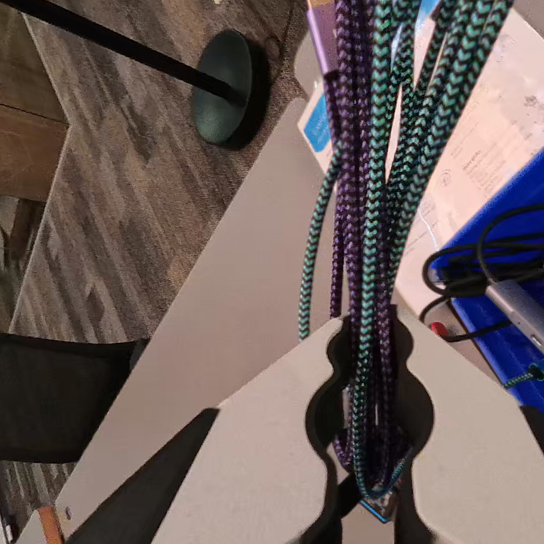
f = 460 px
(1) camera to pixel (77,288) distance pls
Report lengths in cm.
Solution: 307.7 cm
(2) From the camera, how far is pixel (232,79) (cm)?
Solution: 181.4 cm
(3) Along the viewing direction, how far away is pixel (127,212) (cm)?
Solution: 259.6 cm
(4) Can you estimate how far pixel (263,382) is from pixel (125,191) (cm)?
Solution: 261.1 cm
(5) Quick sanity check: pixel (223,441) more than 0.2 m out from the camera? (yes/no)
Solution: no
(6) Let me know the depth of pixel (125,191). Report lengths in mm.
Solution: 2602 mm
